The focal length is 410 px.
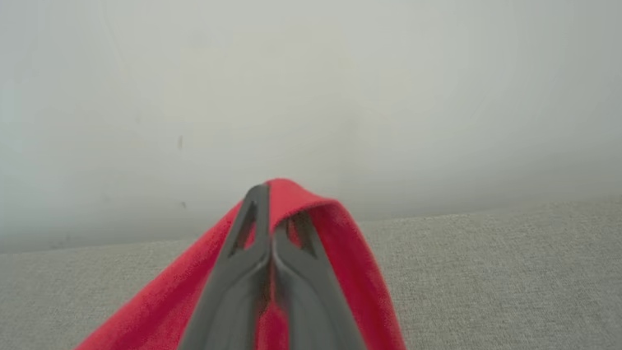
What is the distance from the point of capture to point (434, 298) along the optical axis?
279mm

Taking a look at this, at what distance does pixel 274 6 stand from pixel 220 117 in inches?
4.70

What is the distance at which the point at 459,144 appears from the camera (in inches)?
16.74

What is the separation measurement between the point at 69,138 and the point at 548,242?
1.431 feet

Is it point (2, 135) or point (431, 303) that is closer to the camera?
point (431, 303)

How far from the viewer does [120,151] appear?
0.40m

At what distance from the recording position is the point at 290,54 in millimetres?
350

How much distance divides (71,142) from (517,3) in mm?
435

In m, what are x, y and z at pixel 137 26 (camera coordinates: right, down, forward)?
(-0.148, -0.126, 0.325)

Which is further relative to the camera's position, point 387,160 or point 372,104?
point 387,160

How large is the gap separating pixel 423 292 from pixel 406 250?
0.122 ft

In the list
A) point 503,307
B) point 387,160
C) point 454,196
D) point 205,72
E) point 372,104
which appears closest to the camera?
point 503,307

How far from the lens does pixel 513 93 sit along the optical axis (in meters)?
0.39

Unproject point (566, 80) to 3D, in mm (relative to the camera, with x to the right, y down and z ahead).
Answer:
(239, -89, 384)

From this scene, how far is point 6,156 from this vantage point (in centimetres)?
39.7

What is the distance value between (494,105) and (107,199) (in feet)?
1.39

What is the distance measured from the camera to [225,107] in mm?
379

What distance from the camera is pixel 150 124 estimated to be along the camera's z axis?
38.6cm

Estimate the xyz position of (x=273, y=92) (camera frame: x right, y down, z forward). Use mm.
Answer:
(-36, -78, 373)

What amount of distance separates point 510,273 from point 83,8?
38.7 centimetres

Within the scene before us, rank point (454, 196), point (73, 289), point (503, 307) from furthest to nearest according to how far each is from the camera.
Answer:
point (454, 196) → point (73, 289) → point (503, 307)

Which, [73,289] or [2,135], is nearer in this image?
[73,289]

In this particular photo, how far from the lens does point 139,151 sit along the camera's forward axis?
1.330 ft
